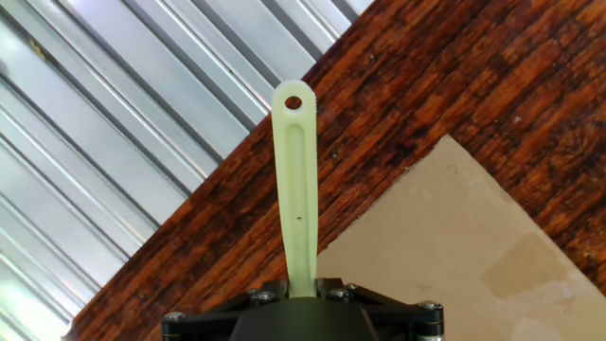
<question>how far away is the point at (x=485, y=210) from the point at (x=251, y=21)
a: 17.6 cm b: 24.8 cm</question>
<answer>b: 24.8 cm</answer>
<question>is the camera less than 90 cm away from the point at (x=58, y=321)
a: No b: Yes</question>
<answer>b: Yes</answer>
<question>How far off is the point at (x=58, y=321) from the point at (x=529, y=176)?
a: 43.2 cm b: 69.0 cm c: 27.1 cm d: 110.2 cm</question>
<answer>a: 43.2 cm</answer>
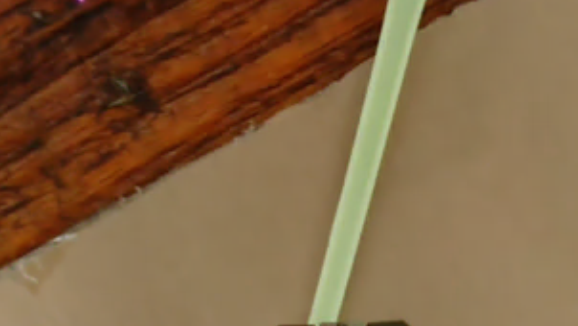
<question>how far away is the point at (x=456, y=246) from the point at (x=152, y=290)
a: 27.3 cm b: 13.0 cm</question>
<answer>b: 13.0 cm</answer>
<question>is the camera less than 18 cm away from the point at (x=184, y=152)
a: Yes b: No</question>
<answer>b: No</answer>
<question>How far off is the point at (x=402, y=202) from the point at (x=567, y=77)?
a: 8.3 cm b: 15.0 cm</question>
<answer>a: 8.3 cm</answer>
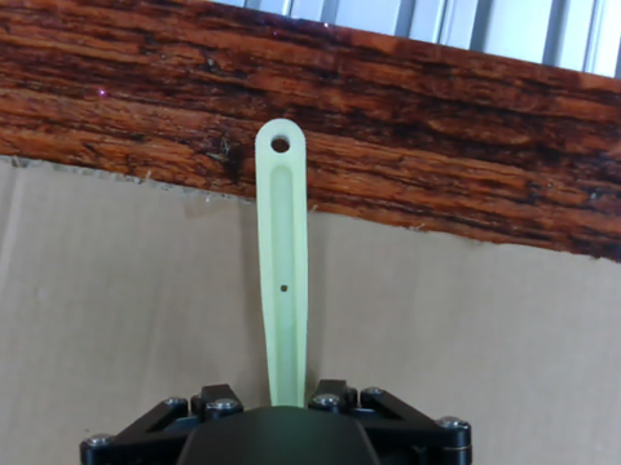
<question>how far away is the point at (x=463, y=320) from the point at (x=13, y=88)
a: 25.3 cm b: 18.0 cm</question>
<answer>a: 25.3 cm</answer>
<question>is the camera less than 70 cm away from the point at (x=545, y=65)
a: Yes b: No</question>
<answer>a: Yes</answer>
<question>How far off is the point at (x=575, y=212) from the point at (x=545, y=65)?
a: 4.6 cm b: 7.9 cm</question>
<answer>b: 7.9 cm</answer>
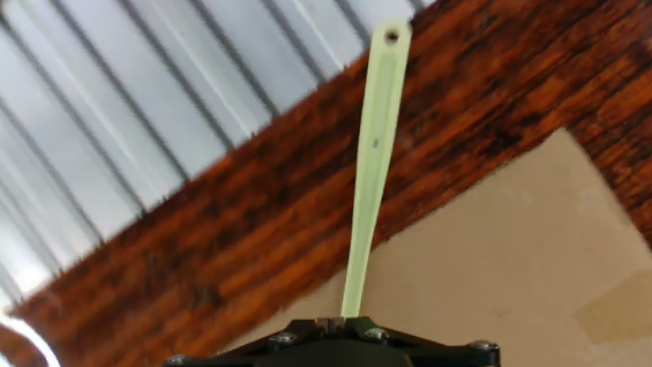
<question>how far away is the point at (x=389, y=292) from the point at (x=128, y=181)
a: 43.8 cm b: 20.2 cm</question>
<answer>b: 20.2 cm</answer>
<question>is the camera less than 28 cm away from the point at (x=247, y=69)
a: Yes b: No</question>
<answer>b: No</answer>
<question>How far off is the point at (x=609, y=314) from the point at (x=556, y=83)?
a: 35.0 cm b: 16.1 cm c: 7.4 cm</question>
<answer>b: 16.1 cm</answer>
